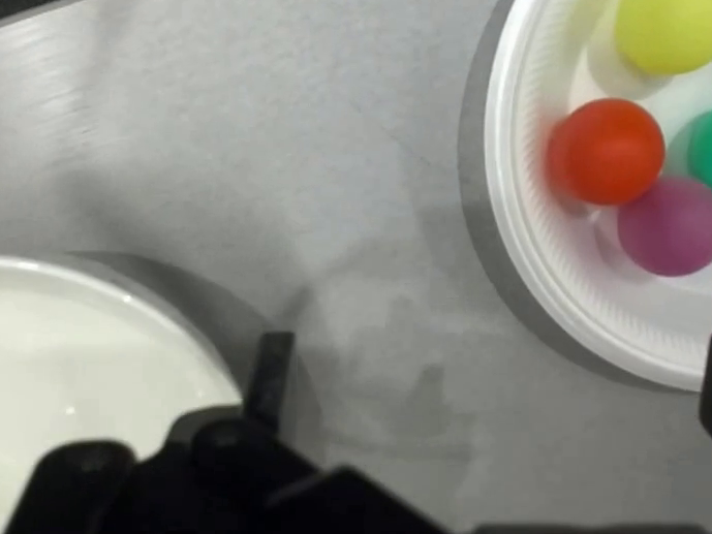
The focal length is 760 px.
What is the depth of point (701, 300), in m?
0.32
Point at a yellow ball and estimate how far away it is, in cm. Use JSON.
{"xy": [675, 24], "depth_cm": 26.4}
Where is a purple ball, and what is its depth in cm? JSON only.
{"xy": [675, 220], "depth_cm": 27.0}
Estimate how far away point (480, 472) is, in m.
0.35
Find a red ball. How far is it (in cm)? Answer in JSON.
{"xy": [607, 143], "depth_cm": 26.3}
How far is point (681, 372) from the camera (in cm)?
31.2
